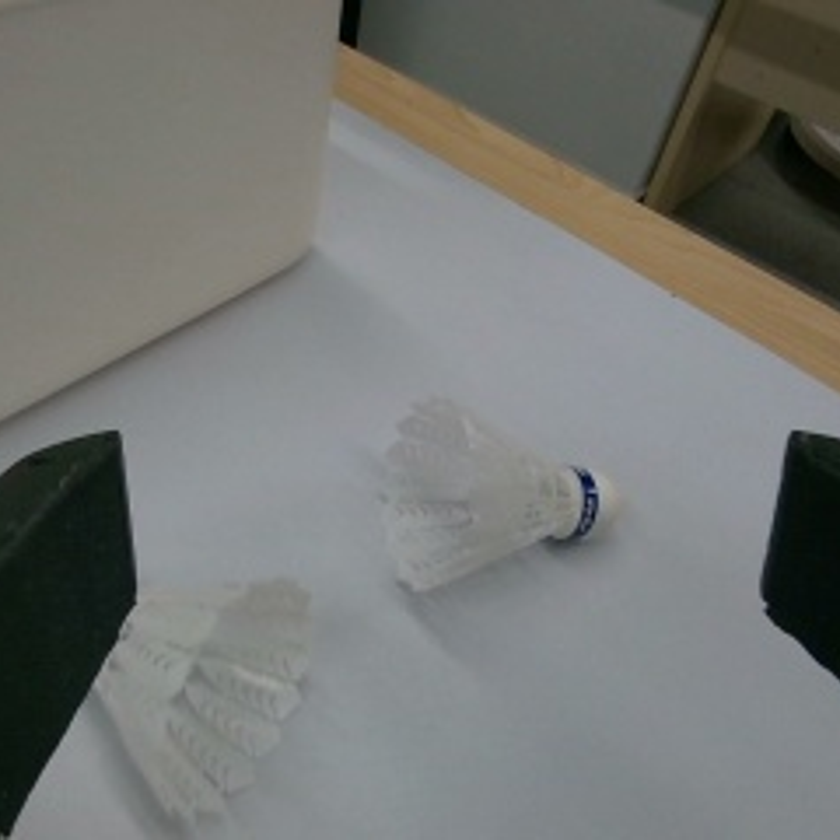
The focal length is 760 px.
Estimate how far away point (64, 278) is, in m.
0.254
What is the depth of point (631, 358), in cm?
34.7
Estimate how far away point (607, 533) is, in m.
0.281
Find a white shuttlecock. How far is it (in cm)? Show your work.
Location: (208, 659)
Edges: (150, 784), (249, 587)
Apparent size = √((249 − 150)² + (784 − 587)²) = 220 px
Physical size ≈ 6.3 cm
Depth = focal length × physical size ÷ apparent size = 760 × 6.3 ÷ 220 = 21.8 cm
